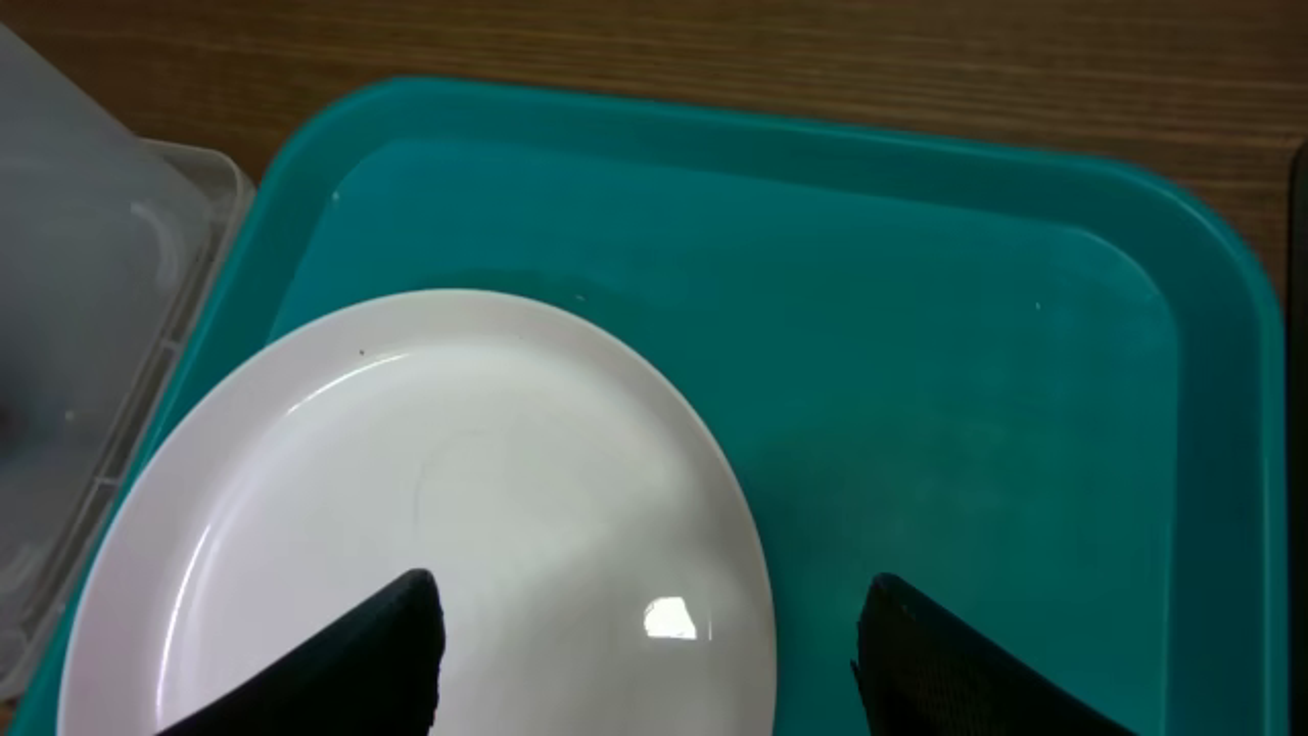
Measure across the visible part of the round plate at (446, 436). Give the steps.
Actual size ~ 17.3 cm
Edge pixels: (119, 513), (746, 513)
Apparent size = 746 - 119 = 627 px
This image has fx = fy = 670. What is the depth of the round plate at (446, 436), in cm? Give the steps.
Depth = focal length * actual size / apparent size = 670 * 17.3 / 627 = 18.5 cm
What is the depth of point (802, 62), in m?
0.23
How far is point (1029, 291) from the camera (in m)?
0.19
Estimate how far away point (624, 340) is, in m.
0.21
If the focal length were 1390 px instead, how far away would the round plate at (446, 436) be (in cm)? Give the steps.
Depth = focal length * actual size / apparent size = 1390 * 17.3 / 627 = 38.4 cm
